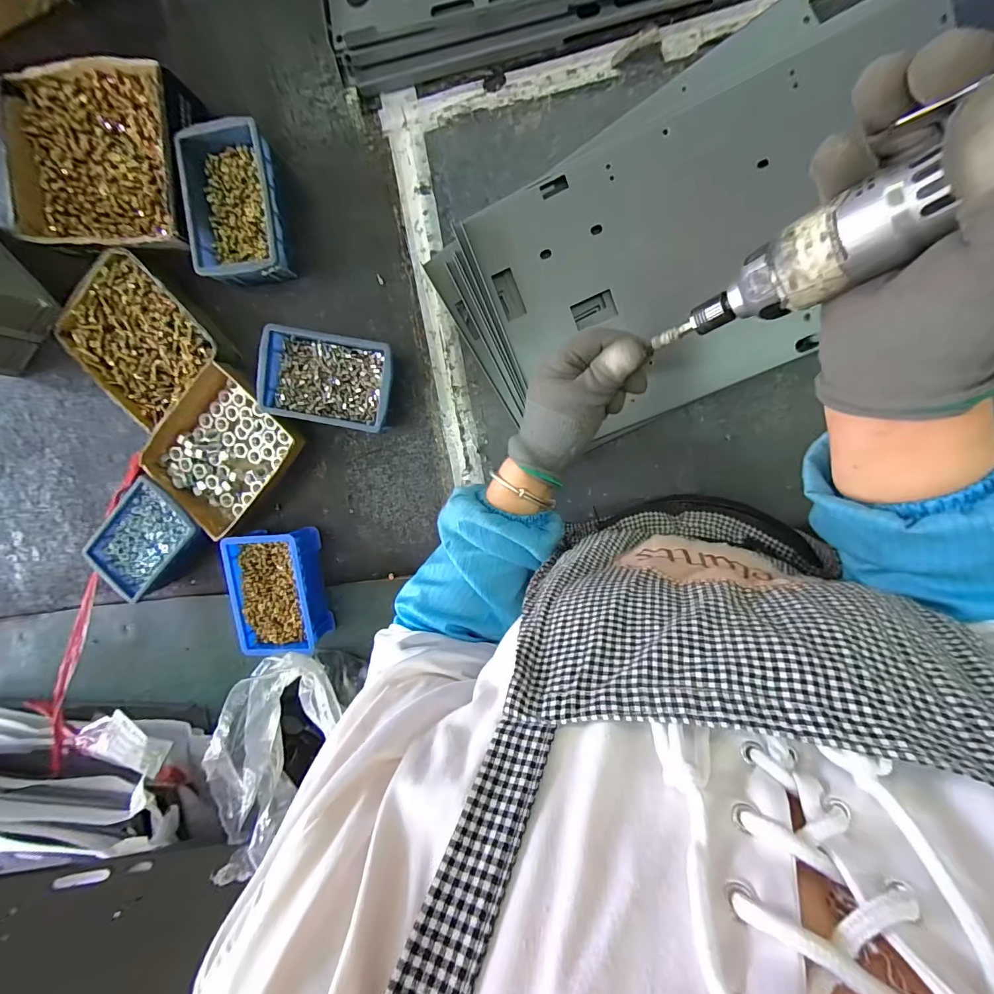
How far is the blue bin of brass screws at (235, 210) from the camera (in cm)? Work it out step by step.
Edges: (216, 119), (247, 283)
Actual size ≈ 18.1 cm
Size in pixels = √((247 − 216)² + (283 − 119)²) = 167 px
Focal length ≈ 420 px
Distance = focal length × actual size ÷ size in pixels = 420 × 18.1 ÷ 167 = 45.5 cm
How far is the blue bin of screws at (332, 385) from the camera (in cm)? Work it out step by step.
Edges: (256, 368), (390, 391)
Actual size ≈ 15.2 cm
Size in pixels = √((390 − 256)² + (391 − 368)²) = 136 px
Distance = focal length × actual size ÷ size in pixels = 420 × 15.2 ÷ 136 = 46.9 cm
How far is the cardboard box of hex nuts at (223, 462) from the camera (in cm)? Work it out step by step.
Edges: (253, 394), (165, 491)
Actual size ≈ 15.4 cm
Size in pixels = √((253 − 165)² + (491 − 394)²) = 131 px
Distance = focal length × actual size ÷ size in pixels = 420 × 15.4 ÷ 131 = 49.4 cm
